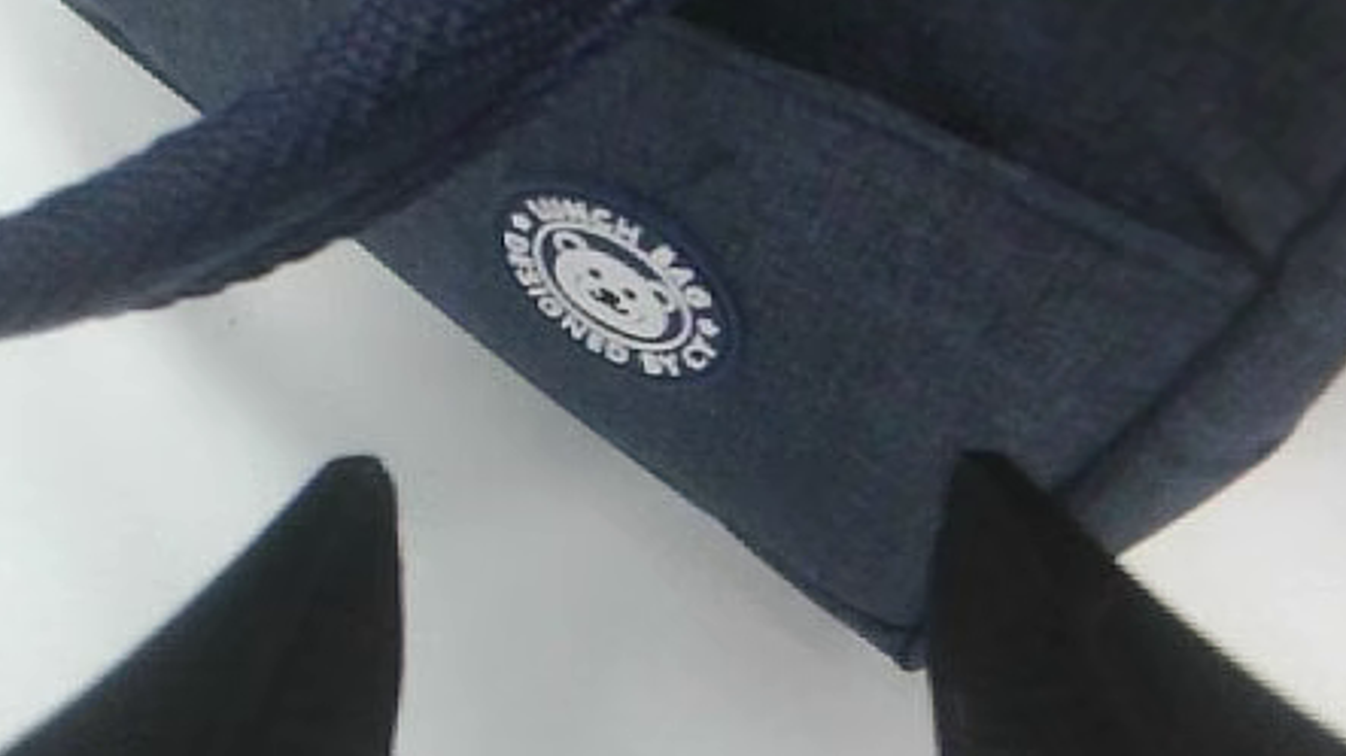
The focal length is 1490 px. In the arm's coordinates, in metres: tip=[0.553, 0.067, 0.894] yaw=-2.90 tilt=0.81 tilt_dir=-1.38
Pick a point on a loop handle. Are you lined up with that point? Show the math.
Loop handle: at (423, 4)
Going straight down, the gripper lands at: (607, 713)
Offset right in the image ~ -0.019 m
Offset up in the image ~ 0.032 m
Image right, in the arm's axes = (cos(yaw), sin(yaw)) = (cos(-2.90), sin(-2.90)) = (-0.971, -0.239)
Image up, in the arm's axes = (-sin(yaw), cos(yaw)) = (0.239, -0.971)
Move = offset right * image right + offset up * image up = -0.019 * (-0.971, -0.239) + 0.032 * (0.239, -0.971) = (0.026, -0.027) m
Target = tip + move = (0.553, 0.067) + (0.026, -0.027) = (0.579, 0.040) m
Length of the move = sqrt(0.026**2 + (-0.027)**2) = 0.037 m
Lined up (within 0.02 m)? 0.037 >= 0.02, so no
